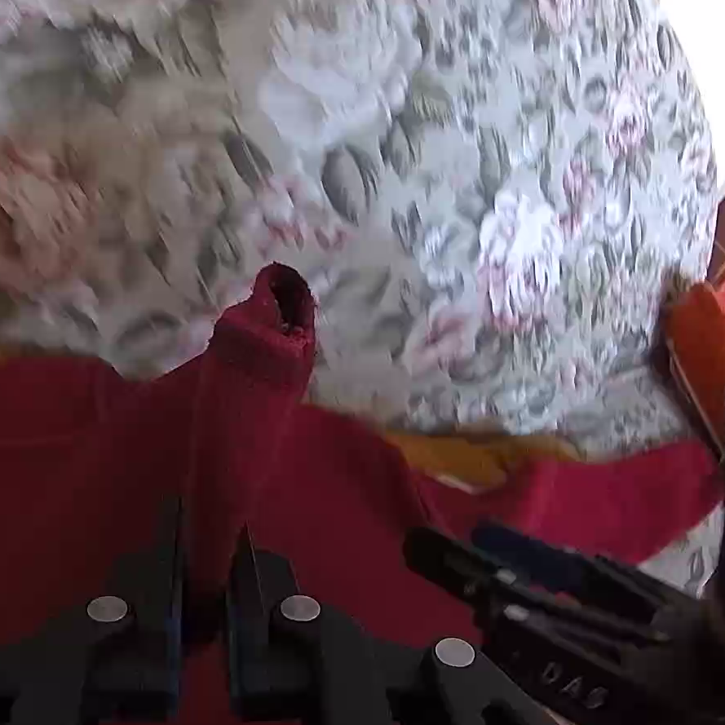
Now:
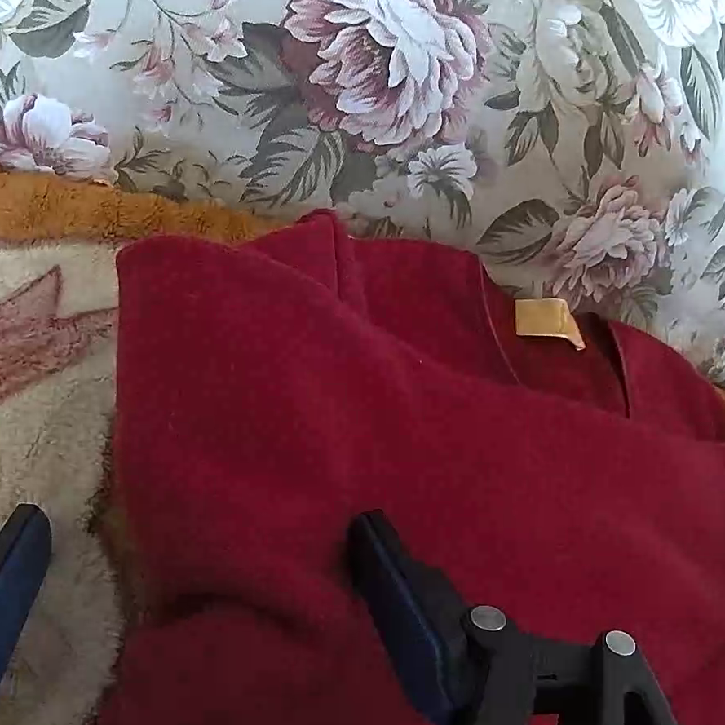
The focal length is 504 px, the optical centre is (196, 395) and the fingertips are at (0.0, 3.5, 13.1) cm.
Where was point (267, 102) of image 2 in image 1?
out of view
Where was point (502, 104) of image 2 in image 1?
[112, 243]
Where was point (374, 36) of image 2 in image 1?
[5, 208]
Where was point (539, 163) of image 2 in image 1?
[153, 283]
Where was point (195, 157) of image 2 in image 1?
out of view
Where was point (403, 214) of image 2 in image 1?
[45, 338]
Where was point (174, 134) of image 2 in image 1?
out of view
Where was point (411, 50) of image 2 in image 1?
[32, 216]
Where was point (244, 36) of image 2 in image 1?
out of view
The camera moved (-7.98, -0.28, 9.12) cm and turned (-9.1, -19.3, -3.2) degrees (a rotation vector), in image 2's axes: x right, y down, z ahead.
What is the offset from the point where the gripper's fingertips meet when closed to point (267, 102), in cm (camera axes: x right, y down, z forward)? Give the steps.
Match in image 1: out of view, so can't triangulate
Depth ≈ 17.2 cm
Right of the camera ≈ 2.8 cm
Down from the camera ≈ -11.5 cm
Offset = (right, down, depth) - fingertips = (2.8, -11.5, 17.2) - (0.0, 3.5, 13.1) = (2.8, -15.0, 4.1) cm
Between the fingers? no
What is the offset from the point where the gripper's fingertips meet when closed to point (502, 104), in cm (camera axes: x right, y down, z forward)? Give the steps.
Match in image 1: (112, 243)
Lens distortion: too large to triangulate
Depth ≈ 15.4 cm
Right of the camera ≈ 12.6 cm
Down from the camera ≈ -12.0 cm
Offset = (right, down, depth) - fingertips = (12.6, -12.0, 15.4) - (0.0, 3.5, 13.1) = (12.6, -15.5, 2.3) cm
Between the fingers? no
